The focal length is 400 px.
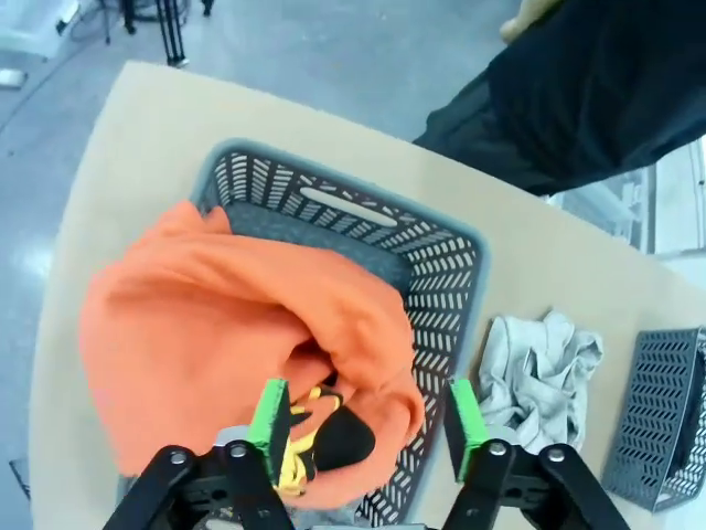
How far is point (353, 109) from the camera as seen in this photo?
133.4 centimetres

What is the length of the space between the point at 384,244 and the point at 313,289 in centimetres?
19.5

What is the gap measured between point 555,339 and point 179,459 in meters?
0.464

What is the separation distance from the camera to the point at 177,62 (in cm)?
112.9

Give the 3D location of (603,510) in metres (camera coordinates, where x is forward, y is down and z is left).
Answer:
(0.067, 0.057, -0.059)

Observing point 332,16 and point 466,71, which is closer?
point 332,16

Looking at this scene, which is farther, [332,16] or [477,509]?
[332,16]

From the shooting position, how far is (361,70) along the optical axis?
1354mm

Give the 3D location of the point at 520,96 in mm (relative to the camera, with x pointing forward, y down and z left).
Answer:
(540, -259, -258)

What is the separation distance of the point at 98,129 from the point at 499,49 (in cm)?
175.8

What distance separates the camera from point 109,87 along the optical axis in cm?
112.4

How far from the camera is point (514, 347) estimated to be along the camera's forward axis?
422mm

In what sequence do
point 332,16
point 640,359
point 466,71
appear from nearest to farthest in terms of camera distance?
point 640,359 < point 332,16 < point 466,71

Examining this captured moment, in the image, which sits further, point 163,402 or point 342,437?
point 342,437

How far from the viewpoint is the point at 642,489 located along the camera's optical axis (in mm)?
414

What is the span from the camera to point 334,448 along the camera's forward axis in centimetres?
19.0

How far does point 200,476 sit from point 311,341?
129mm

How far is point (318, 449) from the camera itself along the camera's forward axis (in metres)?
0.183

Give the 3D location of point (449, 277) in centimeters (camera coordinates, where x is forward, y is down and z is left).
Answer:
(34.2, 1.1, -8.5)

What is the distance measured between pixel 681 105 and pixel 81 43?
1733mm

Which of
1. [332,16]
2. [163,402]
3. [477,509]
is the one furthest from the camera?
[332,16]

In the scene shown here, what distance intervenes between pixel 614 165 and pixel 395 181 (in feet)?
1.327

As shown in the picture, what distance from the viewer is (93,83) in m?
1.107
